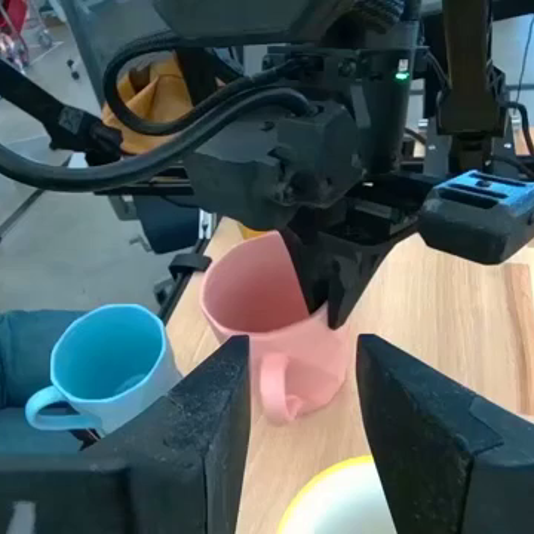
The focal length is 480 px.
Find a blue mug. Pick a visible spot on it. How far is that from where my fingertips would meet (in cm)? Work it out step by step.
Where the fingertips would meet: pixel (306, 354), depth ≈ 10.9 cm
Blue mug: pixel (113, 371), depth ≈ 41.8 cm
Ahead = object depth - fingertip depth = 41.8 - 10.9 = 30.9 cm
Right of the fingertips ≈ -13.8 cm
Down from the fingertips ≈ 6.8 cm
Distance = √(ahead² + right² + down²) = √(30.9² + (-13.8)² + 6.8²) = 34.5 cm
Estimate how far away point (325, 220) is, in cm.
24.1
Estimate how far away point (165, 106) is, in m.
1.332
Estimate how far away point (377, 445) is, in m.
0.092
